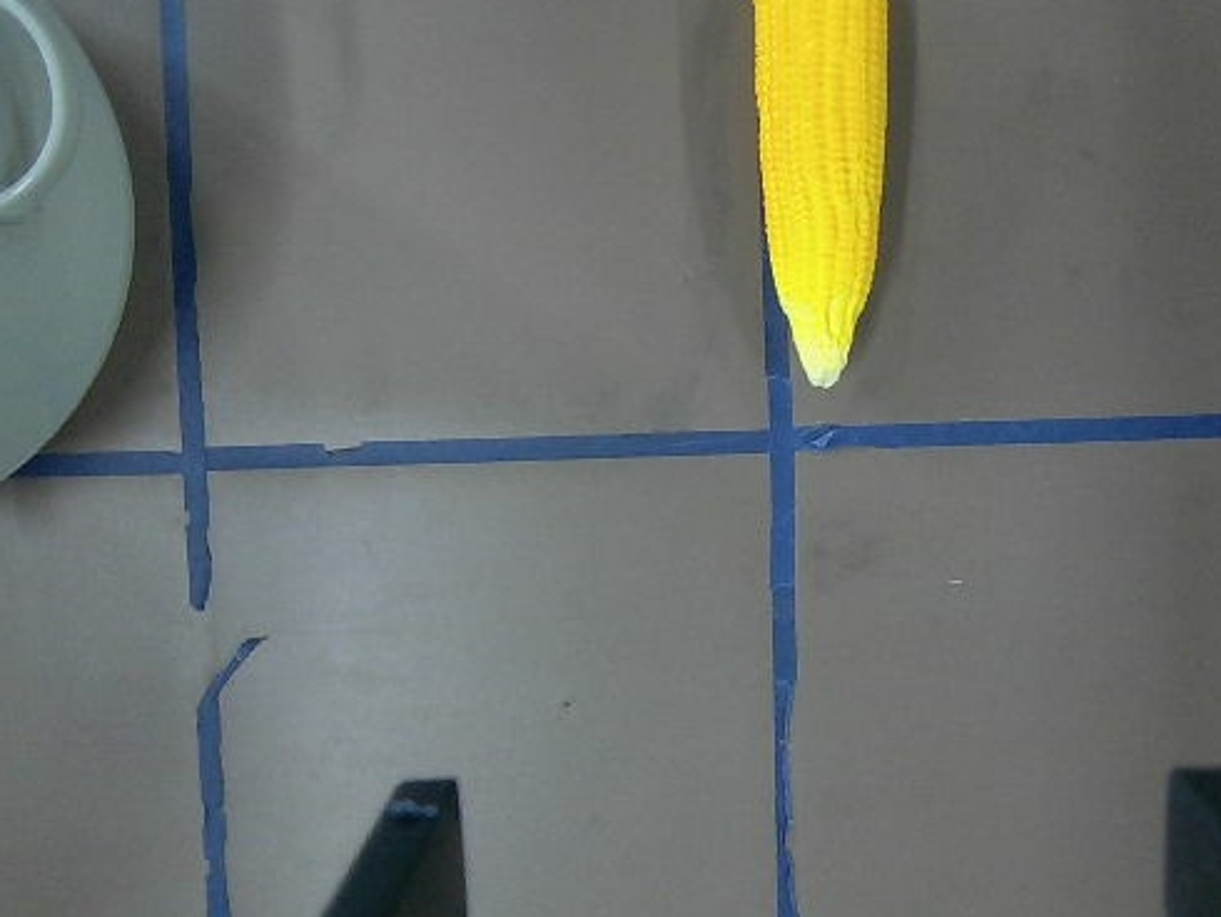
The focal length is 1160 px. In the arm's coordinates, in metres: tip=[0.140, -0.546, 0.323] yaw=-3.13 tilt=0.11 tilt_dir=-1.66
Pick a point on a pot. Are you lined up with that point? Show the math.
Pot: pixel (31, 295)
Spot straight below the gripper: (749, 526)
Error right in the picture ≈ -0.239 m
Error up in the picture ≈ 0.094 m
Picture right, in the arm's axes = (cos(yaw), sin(yaw)) = (cos(-3.13), sin(-3.13)) = (-1.000, -0.012)
Picture up, in the arm's axes = (-sin(yaw), cos(yaw)) = (0.012, -1.000)
Move = error right × picture right + error up × picture up = -0.239 × (-1.000, -0.012) + 0.094 × (0.012, -1.000) = (0.240, -0.091) m
Goal = tip + move = (0.140, -0.546) + (0.240, -0.091) = (0.380, -0.637) m
Distance to move = √(0.240² + (-0.091)²) = 0.257 m
Lined up (within 0.02 m)? 0.257 ≥ 0.02, so no
